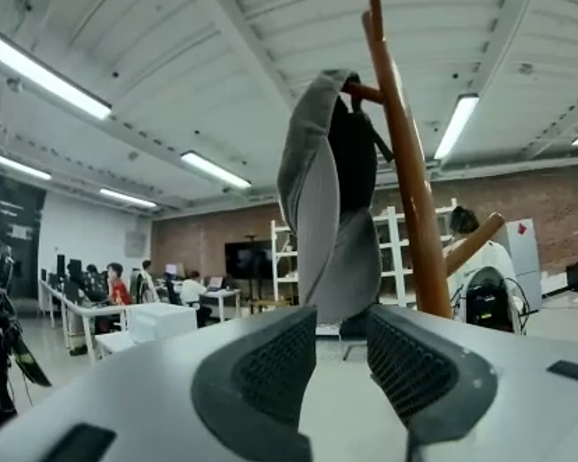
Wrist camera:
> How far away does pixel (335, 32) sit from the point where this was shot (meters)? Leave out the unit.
1.113
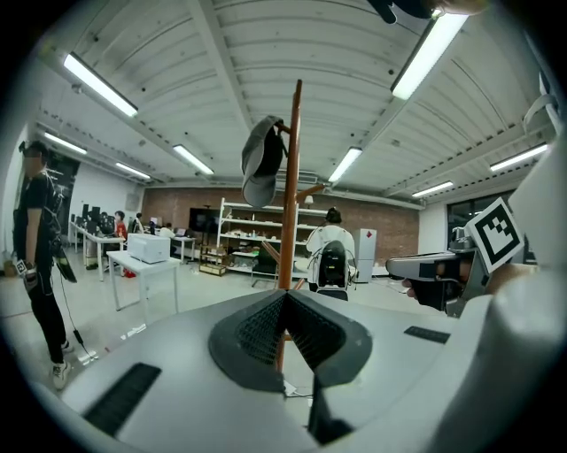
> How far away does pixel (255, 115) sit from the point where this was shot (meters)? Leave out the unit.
1.610
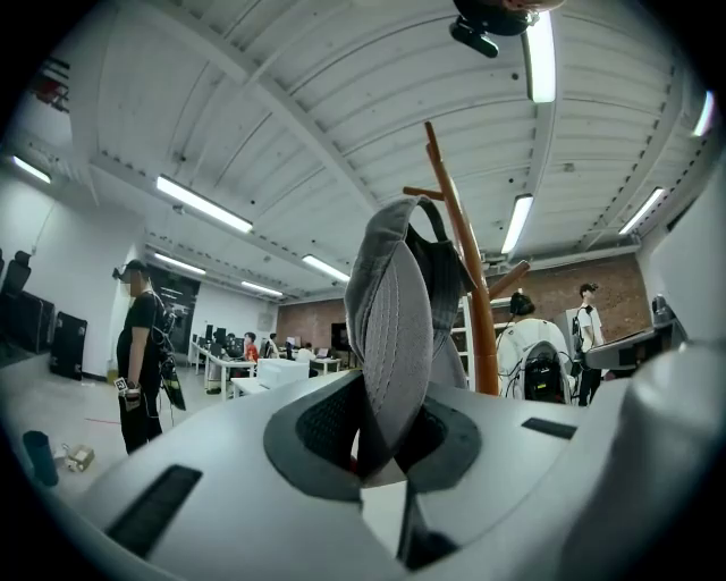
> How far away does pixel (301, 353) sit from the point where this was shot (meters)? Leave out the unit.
3.979
